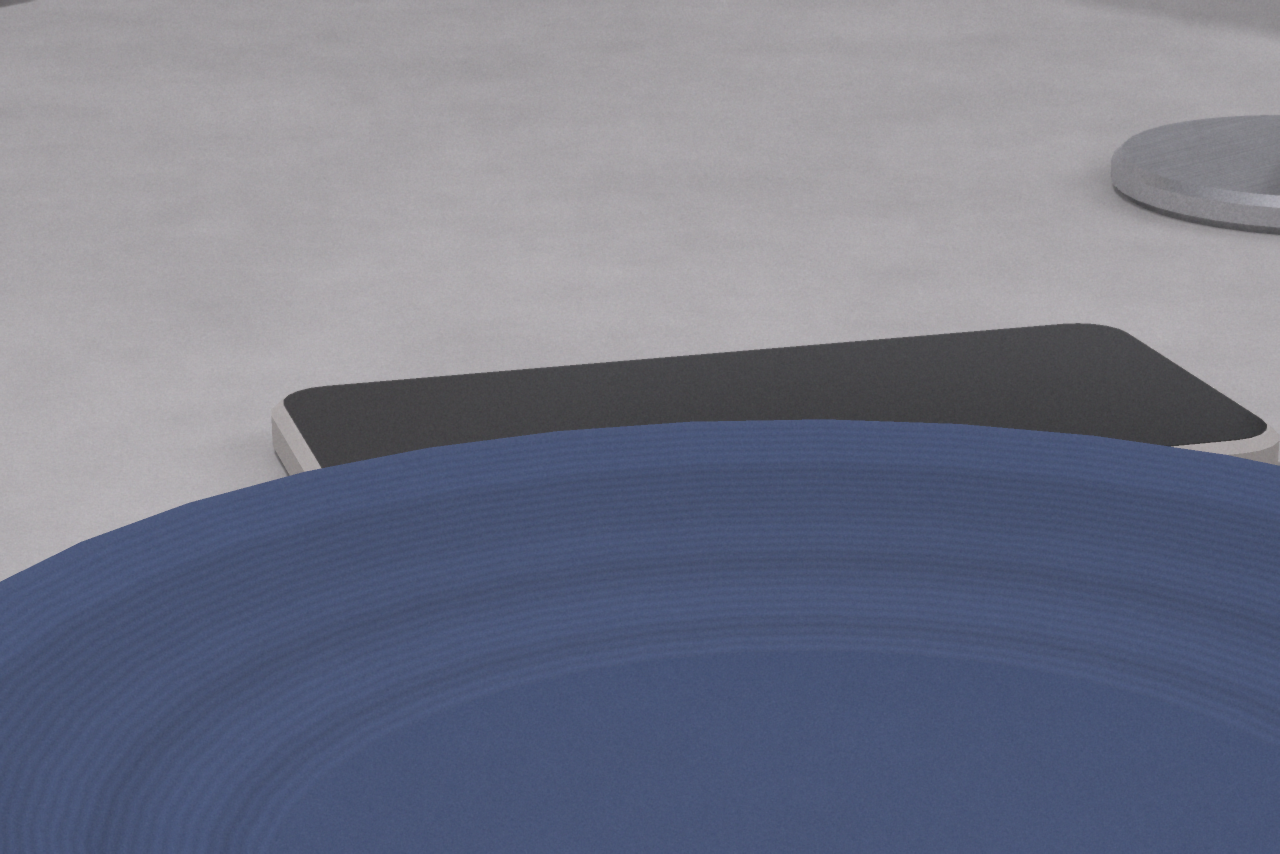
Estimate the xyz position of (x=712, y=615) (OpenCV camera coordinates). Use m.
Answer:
(0.010, 0.025, 0.433)

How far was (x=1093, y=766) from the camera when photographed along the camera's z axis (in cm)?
39.1

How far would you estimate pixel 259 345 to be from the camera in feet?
1.907

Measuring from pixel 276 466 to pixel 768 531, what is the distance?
10.2 centimetres

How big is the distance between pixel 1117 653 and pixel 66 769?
0.136m

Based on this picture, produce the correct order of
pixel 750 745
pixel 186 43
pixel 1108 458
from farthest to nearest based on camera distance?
pixel 186 43, pixel 1108 458, pixel 750 745

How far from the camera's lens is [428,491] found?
0.446 m

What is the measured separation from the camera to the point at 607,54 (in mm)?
836

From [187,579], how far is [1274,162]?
332mm

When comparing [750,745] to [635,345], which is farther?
[635,345]

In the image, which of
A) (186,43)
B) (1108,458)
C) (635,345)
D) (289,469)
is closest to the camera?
(1108,458)

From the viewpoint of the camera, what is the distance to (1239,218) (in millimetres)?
654

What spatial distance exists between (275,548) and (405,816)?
0.202 feet

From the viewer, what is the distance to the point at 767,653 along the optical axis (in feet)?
1.400

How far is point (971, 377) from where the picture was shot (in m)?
0.531

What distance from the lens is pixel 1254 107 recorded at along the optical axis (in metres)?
0.770

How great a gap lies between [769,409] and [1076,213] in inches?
6.93

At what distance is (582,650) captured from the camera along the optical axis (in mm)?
424

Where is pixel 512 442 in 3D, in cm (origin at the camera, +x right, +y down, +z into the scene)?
(-1.8, 0.2, 45.8)

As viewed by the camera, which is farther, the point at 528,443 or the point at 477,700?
the point at 528,443

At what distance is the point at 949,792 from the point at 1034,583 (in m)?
0.058

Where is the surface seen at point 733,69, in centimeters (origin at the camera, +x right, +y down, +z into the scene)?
(2.3, -8.9, 81.7)

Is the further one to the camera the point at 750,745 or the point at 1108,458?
the point at 1108,458
